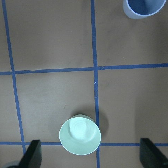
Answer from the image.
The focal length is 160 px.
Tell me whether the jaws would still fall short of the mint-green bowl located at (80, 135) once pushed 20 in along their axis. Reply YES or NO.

NO

